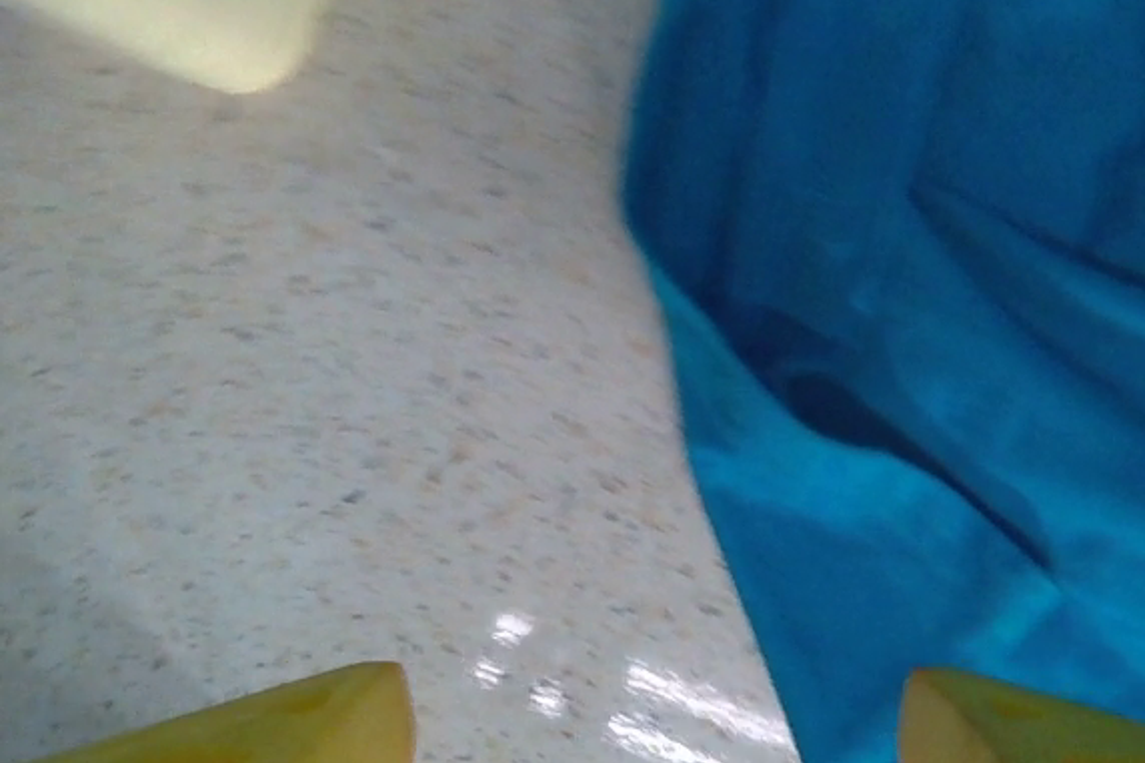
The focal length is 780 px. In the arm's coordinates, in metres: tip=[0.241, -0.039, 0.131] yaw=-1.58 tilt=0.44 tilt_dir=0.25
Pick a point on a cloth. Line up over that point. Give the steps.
Cloth: at (953, 187)
Spot straight below the gripper: (706, 526)
Gap right in the image ≈ 0.061 m
Gap up in the image ≈ 0.087 m
Image right, in the arm's axes = (cos(yaw), sin(yaw)) = (cos(-1.58), sin(-1.58)) = (-0.009, -1.000)
Image up, in the arm's axes = (-sin(yaw), cos(yaw)) = (1.000, -0.009)
Move = gap right × image right + gap up × image up = 0.061 × (-0.009, -1.000) + 0.087 × (1.000, -0.009) = (0.086, -0.062) m
Goal = tip + move = (0.241, -0.039) + (0.086, -0.062) = (0.327, -0.101) m
Length of the move = √(0.086² + (-0.062)²) = 0.106 m
Lined up before the move (within 0.02 m)? 0.106 ≥ 0.02, so no
